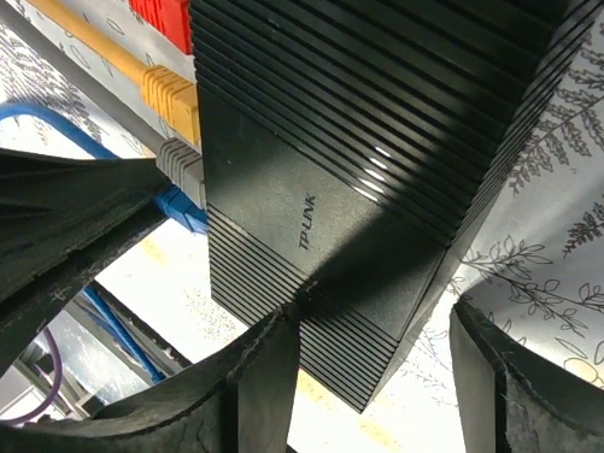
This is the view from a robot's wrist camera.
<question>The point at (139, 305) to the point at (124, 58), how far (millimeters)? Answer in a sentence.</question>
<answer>distance from the point at (139, 305) to the point at (124, 58) is roughly 229 mm</answer>
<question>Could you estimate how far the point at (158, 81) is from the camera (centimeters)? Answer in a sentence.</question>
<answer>From the viewpoint of this photo, the point at (158, 81) is 15.3 cm away.</answer>
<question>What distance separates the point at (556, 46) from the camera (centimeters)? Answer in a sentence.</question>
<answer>The depth of the point at (556, 46) is 6.5 cm.</answer>
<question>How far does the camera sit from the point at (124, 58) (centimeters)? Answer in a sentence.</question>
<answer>From the viewpoint of this photo, the point at (124, 58) is 16.8 cm away.</answer>
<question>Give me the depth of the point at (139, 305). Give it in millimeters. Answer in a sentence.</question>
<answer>The camera is separated from the point at (139, 305) by 365 mm.</answer>
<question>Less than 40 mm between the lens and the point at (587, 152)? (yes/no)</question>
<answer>no</answer>
